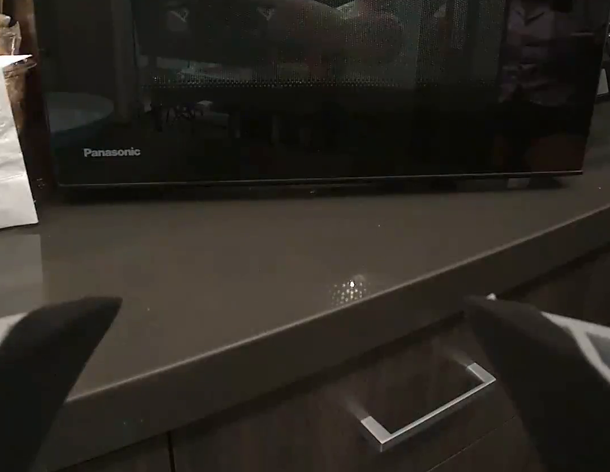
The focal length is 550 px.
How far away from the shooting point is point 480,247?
0.365m

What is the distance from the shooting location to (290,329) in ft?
0.938

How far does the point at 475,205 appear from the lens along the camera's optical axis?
427 millimetres

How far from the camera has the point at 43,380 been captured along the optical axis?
0.093 metres

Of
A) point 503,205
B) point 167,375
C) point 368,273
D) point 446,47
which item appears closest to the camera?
point 167,375

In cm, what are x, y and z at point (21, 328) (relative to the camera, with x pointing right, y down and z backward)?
(-4.7, 1.6, -9.0)

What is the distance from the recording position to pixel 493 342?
105mm

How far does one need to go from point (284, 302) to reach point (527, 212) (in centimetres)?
21.9

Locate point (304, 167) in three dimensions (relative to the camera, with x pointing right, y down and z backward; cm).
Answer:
(0.0, -5.0, -40.7)

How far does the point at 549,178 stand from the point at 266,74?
27.5cm

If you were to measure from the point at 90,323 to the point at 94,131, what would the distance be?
30.5 cm

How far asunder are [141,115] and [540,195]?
323 mm

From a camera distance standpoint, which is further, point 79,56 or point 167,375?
point 79,56

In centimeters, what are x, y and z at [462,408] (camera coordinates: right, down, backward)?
(12.3, 13.6, -43.8)

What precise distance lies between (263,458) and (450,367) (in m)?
0.153

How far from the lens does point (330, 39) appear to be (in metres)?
0.367

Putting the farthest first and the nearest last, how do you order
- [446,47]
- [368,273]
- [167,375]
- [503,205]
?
1. [503,205]
2. [446,47]
3. [368,273]
4. [167,375]

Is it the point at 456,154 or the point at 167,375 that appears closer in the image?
the point at 167,375

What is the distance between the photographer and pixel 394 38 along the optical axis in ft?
1.224

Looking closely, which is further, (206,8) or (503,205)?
(503,205)

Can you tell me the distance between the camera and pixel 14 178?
35.0 centimetres

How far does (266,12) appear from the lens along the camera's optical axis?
1.162 feet

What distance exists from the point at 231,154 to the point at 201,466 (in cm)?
20.7
